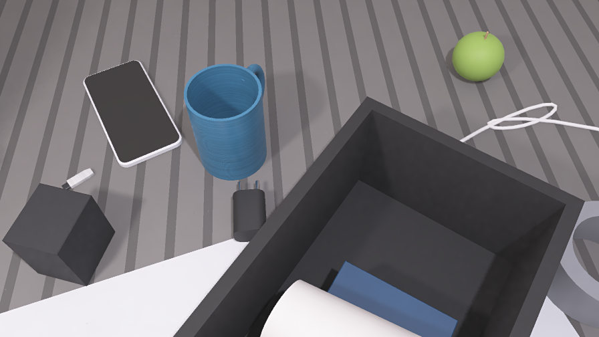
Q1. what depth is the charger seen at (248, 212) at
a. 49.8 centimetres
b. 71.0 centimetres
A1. a. 49.8 centimetres

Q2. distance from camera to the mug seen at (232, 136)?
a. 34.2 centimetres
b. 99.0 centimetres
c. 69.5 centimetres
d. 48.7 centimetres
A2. d. 48.7 centimetres

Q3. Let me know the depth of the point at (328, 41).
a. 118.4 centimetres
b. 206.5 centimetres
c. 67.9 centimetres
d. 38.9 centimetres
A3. c. 67.9 centimetres

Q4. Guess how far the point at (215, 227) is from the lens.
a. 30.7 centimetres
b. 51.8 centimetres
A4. b. 51.8 centimetres

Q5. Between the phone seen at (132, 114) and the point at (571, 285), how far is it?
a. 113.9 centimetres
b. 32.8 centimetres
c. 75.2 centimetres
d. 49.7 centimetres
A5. d. 49.7 centimetres

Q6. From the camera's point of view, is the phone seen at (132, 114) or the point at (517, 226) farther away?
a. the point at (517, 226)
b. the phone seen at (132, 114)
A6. b. the phone seen at (132, 114)

